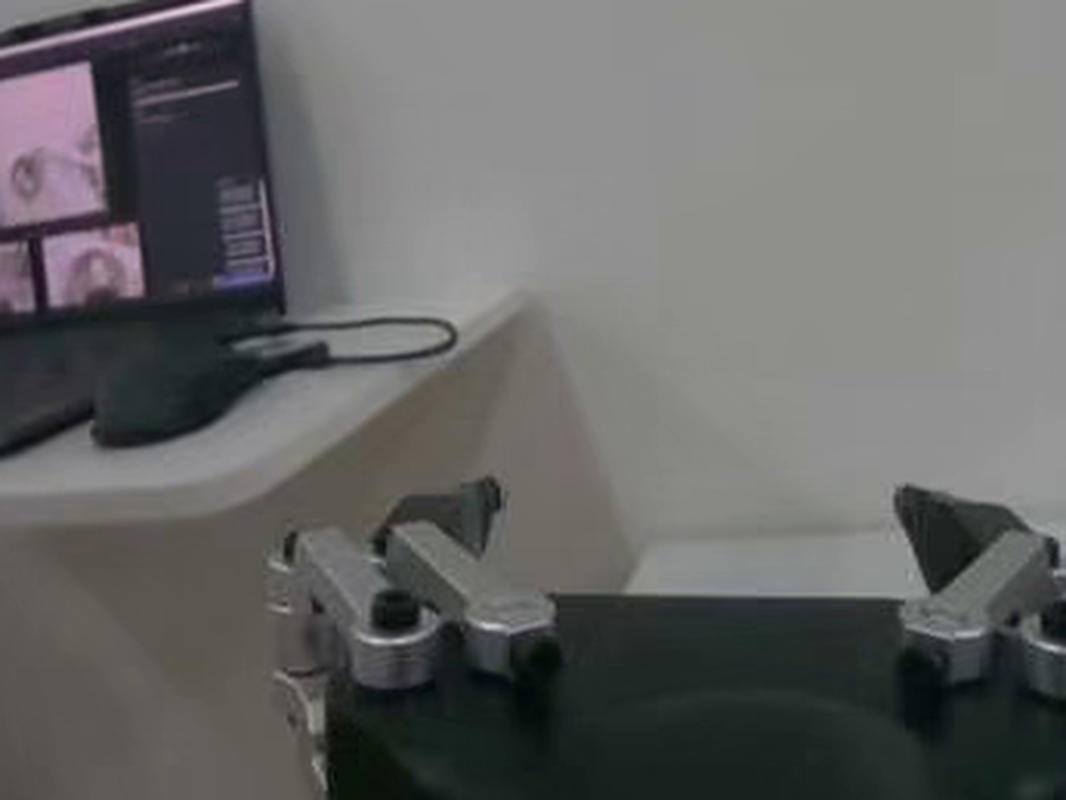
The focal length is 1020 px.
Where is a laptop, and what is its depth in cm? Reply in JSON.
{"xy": [84, 122], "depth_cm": 80.4}
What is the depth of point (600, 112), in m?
0.725
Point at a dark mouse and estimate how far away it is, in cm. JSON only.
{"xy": [174, 390], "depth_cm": 52.1}
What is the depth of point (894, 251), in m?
0.685
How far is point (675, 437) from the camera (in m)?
0.744
